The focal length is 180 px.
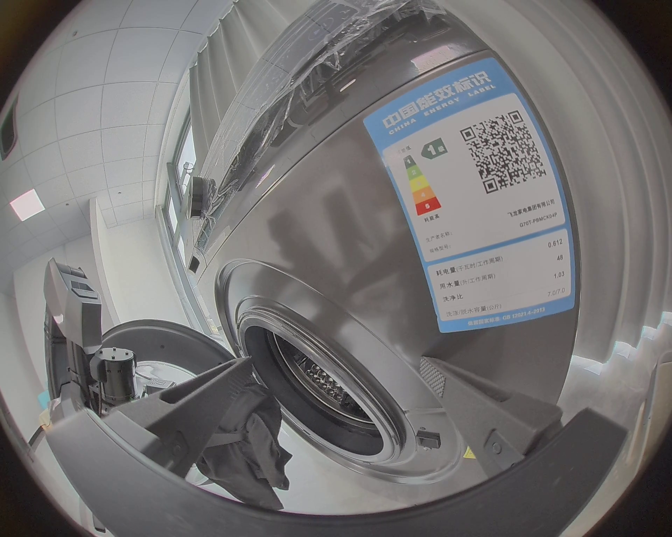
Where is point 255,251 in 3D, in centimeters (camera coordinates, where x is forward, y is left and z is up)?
(15.5, 7.3, 1.5)

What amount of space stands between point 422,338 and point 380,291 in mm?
35

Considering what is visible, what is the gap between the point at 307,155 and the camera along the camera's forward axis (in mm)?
92

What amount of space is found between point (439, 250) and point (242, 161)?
143 mm

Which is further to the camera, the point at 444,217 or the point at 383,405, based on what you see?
the point at 383,405

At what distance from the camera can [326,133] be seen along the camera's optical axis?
0.080 m

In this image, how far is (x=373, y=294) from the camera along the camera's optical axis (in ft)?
0.322

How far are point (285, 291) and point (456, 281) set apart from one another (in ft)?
0.427

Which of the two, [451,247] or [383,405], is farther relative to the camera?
[383,405]

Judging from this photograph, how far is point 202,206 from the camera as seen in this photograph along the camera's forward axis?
192 mm

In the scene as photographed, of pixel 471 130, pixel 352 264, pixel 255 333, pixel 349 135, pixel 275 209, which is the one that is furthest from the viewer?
pixel 255 333

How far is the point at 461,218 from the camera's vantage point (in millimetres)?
62

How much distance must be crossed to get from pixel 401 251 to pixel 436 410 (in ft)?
0.406

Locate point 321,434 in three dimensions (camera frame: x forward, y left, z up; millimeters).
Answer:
(289, 30, -343)

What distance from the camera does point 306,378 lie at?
404 mm

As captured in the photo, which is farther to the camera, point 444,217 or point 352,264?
point 352,264

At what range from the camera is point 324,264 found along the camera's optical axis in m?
0.112

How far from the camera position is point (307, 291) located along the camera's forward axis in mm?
135

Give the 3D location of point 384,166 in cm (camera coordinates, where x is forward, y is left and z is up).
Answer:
(7.2, -2.1, 4.5)

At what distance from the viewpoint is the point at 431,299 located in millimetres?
79

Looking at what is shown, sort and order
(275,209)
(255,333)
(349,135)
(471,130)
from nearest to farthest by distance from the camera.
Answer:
(471,130) < (349,135) < (275,209) < (255,333)

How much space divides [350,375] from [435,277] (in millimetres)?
119
